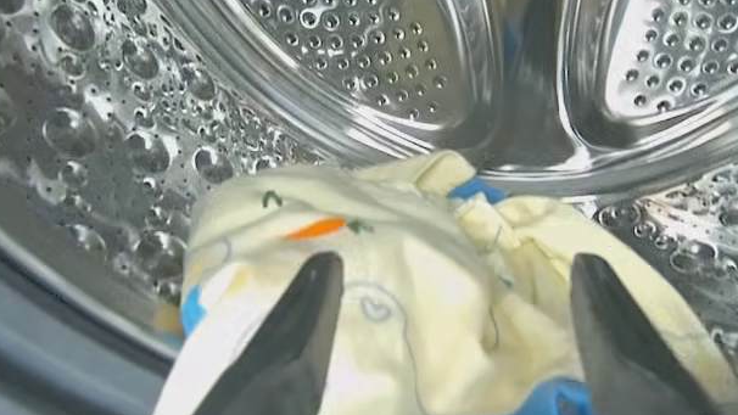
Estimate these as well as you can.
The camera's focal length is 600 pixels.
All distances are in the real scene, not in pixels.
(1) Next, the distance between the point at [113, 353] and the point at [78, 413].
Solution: Around 0.8 in.
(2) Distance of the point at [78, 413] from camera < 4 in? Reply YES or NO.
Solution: NO.
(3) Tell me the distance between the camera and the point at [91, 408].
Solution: Around 7.4 in.
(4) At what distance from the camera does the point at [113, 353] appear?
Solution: Around 7.9 in.
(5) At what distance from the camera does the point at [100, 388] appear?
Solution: Around 7.5 in.
